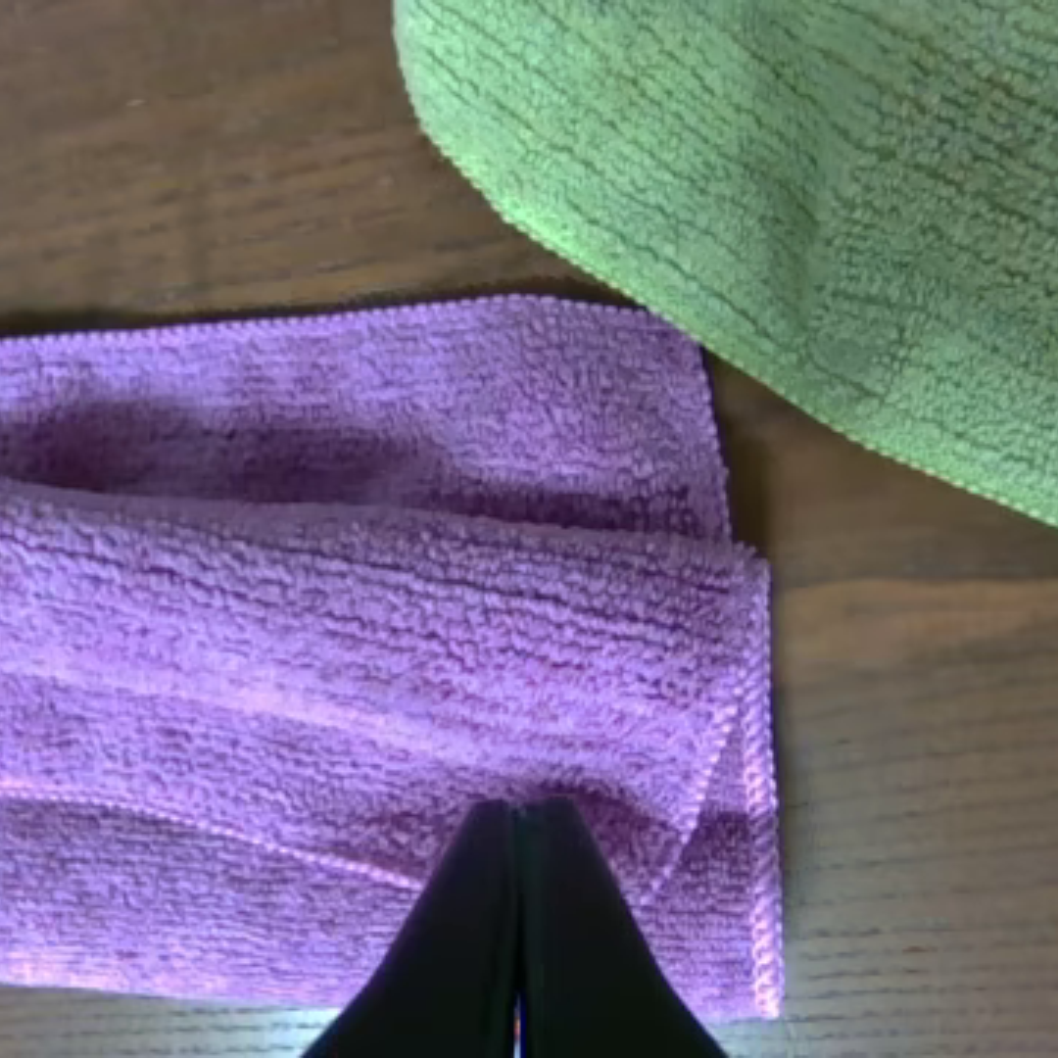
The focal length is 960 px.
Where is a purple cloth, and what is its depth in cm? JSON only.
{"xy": [98, 621], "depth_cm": 15.7}
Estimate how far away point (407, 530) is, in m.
0.153
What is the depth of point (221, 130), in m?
0.182
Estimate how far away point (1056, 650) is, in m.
0.160
